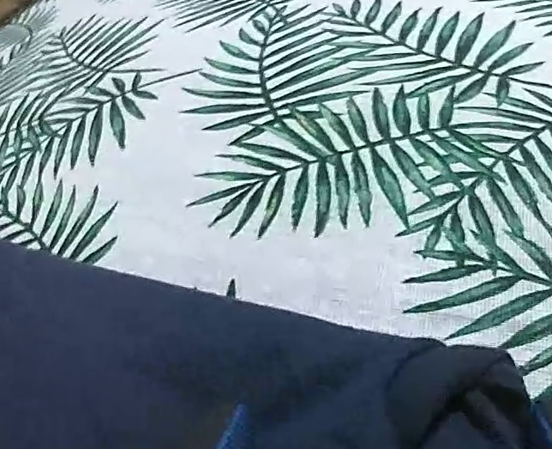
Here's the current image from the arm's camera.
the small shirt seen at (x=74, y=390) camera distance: 14.0 cm
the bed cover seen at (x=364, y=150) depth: 19.1 cm
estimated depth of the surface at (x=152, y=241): 18.1 cm
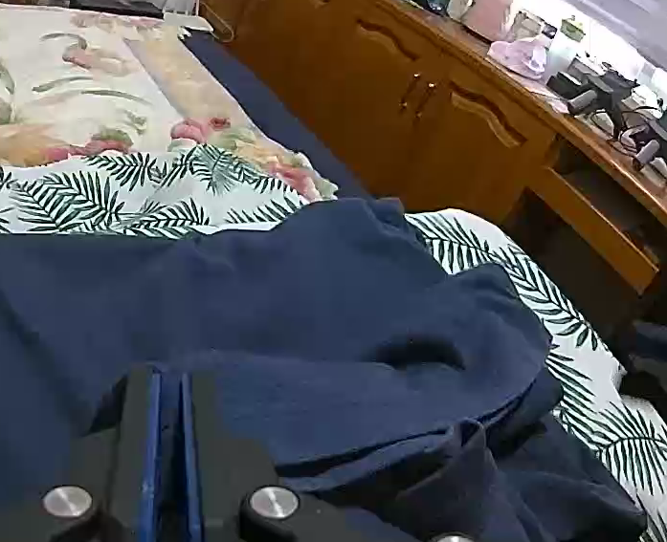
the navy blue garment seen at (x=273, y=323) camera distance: 26.3 cm
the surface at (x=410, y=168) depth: 157.2 cm
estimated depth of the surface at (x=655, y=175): 130.3 cm
